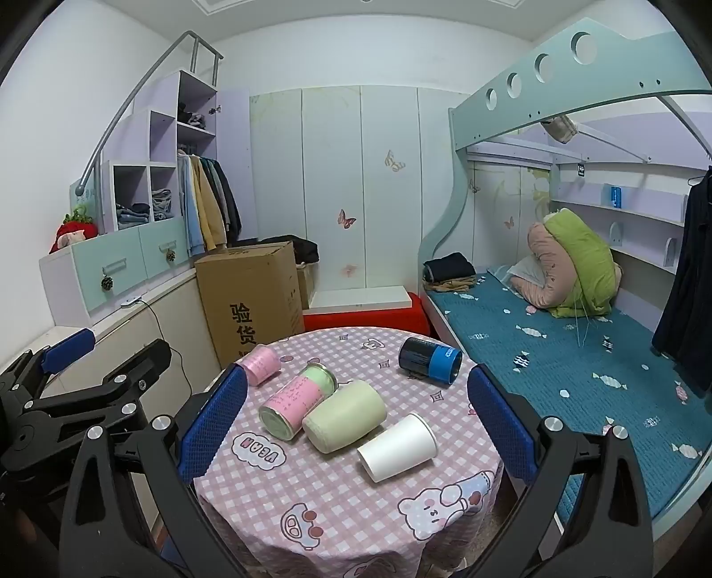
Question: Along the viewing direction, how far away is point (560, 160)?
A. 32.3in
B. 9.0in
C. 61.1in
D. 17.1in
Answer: C.

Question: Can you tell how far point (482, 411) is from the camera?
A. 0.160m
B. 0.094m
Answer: B.

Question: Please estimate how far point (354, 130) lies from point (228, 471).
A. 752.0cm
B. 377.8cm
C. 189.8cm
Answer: C.

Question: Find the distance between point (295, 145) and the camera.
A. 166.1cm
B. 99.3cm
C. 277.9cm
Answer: A.

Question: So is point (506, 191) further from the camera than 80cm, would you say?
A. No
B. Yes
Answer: B.

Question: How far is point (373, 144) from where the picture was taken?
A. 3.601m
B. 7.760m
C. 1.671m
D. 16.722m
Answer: C.

